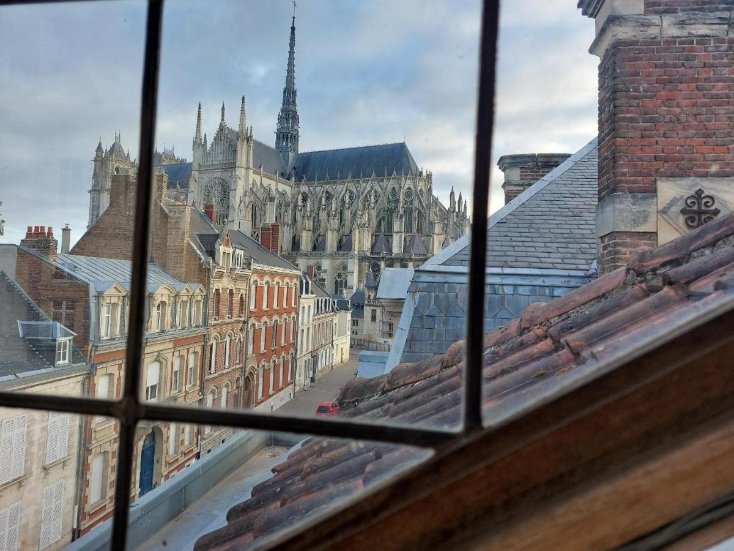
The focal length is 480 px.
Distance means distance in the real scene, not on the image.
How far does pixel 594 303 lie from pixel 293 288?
1969cm

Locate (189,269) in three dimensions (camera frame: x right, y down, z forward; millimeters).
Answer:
(-4863, -160, 13164)

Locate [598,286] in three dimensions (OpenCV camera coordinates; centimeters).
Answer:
(73, 4, 152)

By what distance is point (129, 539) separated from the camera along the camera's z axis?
204 cm

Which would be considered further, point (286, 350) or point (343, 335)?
point (343, 335)

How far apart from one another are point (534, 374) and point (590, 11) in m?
4.51

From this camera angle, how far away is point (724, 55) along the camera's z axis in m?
3.79

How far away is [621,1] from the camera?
3.84 metres

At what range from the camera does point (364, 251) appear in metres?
35.3

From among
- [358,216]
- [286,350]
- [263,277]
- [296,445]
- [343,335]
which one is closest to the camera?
[296,445]

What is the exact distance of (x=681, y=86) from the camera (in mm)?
3850

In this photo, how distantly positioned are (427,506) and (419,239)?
36305mm

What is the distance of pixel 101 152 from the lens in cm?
1978

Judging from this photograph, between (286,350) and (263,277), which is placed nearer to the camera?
(263,277)

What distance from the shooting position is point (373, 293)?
106 feet

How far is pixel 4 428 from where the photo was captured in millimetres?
7105

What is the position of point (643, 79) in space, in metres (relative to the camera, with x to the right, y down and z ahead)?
(2.23, -1.57, 3.86)

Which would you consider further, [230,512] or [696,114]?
[696,114]

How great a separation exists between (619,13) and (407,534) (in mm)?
4487

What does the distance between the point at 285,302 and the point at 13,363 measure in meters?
12.4

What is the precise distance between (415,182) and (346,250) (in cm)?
818

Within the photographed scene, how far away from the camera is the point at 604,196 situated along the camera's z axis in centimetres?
407

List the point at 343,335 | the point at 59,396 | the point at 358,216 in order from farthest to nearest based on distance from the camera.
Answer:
the point at 358,216, the point at 343,335, the point at 59,396
